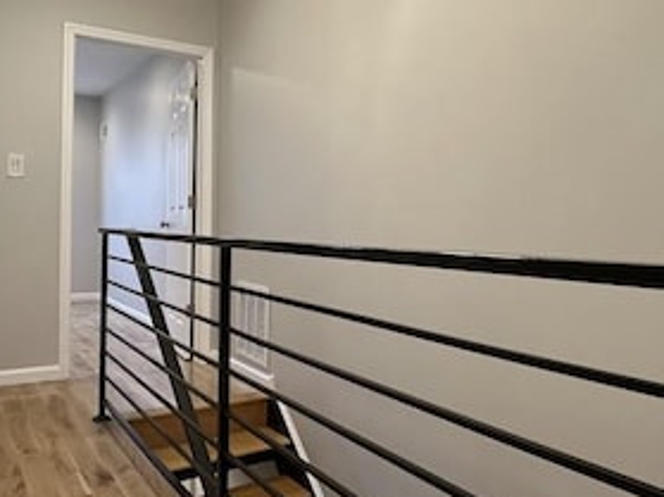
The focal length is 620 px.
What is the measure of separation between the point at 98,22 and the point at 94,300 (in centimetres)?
381

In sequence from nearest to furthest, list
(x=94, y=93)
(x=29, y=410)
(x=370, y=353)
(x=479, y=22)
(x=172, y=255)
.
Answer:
1. (x=479, y=22)
2. (x=370, y=353)
3. (x=29, y=410)
4. (x=172, y=255)
5. (x=94, y=93)

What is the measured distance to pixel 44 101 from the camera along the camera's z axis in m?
3.55

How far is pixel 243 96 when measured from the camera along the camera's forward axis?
3652 millimetres

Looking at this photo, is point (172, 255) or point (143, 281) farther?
point (172, 255)

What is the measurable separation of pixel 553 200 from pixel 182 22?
2.97 meters

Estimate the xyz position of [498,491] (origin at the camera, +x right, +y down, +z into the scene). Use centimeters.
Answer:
(55, 78, 197)

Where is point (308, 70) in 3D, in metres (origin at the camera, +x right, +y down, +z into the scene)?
(-0.10, -0.88, 3.02)

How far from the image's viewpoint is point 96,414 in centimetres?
300

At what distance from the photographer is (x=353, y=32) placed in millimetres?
2680

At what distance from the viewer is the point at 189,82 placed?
4.25 metres

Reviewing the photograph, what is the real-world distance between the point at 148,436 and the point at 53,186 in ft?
5.27

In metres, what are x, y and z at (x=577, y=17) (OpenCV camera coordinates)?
(0.69, -0.64, 1.62)

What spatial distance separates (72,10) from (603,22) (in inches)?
121

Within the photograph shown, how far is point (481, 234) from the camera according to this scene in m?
1.98

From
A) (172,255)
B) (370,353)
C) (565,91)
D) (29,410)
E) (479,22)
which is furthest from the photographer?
(172,255)

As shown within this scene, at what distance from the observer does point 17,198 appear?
355 centimetres

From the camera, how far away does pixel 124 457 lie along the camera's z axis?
2479mm

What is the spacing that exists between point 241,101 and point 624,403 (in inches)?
110

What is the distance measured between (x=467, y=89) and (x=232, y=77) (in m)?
2.13

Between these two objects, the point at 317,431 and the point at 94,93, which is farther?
the point at 94,93

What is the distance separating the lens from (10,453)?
256 centimetres

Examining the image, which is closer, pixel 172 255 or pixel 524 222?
pixel 524 222
